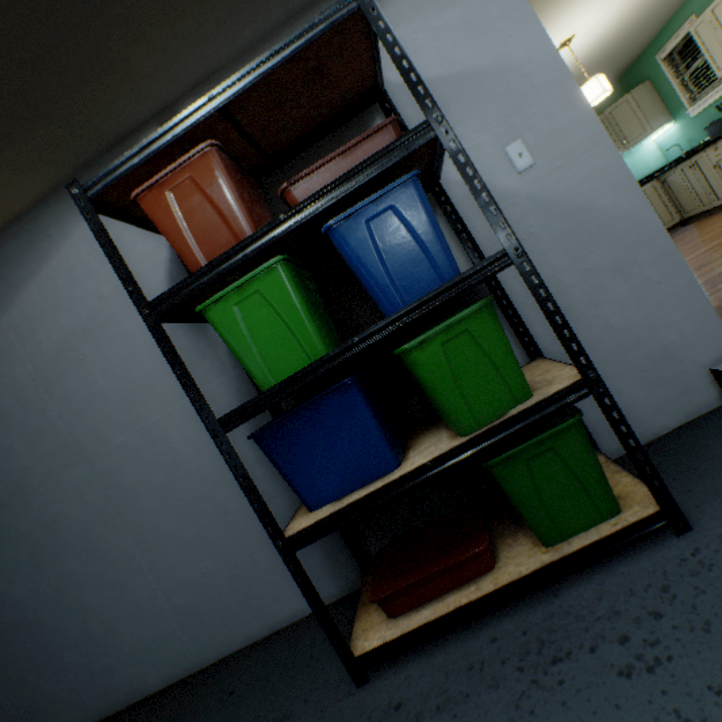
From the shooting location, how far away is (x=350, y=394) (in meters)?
1.50

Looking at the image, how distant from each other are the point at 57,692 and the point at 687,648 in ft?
9.82

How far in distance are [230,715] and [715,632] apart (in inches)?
68.0

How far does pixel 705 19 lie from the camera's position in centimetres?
462

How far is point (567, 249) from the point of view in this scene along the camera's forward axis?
6.18ft

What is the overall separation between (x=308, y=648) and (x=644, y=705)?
1351 mm

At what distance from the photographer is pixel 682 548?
1.29 metres

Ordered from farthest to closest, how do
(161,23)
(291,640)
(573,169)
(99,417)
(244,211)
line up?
(99,417)
(291,640)
(573,169)
(161,23)
(244,211)

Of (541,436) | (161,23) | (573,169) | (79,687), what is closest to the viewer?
(541,436)

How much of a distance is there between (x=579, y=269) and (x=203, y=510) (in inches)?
83.7

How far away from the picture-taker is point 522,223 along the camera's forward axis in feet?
6.22

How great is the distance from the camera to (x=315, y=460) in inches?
61.9

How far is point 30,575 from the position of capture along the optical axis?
2376mm

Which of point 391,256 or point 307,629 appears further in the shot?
point 307,629

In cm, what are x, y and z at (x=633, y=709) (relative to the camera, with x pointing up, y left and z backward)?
(-76, -60, -97)

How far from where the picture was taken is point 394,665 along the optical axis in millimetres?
1517

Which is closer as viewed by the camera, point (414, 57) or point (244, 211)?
point (244, 211)

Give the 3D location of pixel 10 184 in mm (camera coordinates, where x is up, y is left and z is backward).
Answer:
(816, 1614, -1975)

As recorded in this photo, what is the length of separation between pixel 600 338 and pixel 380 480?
118 cm

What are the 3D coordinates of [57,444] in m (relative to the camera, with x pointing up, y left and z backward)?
(-0.43, 1.58, -2.29)

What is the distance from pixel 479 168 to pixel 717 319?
1.21 metres

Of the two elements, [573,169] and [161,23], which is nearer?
[161,23]

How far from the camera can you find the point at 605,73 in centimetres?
602
